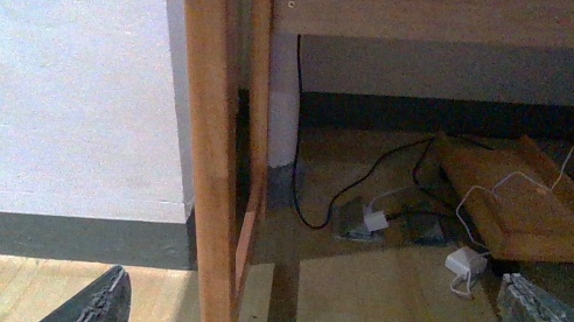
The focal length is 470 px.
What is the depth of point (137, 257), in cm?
87.6
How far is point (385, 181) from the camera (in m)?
1.235
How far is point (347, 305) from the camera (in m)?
0.831
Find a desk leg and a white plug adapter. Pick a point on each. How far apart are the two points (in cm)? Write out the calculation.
Desk leg: at (205, 161), depth ≈ 43.8 cm
White plug adapter: at (466, 261), depth ≈ 92.4 cm
Difference across the image ≈ 47.9 cm
Depth difference = 92.4 - 43.8 = 48.6 cm
Distance = √(difference across the image² + depth difference²) = √(47.9² + 48.6²) = 68.2 cm
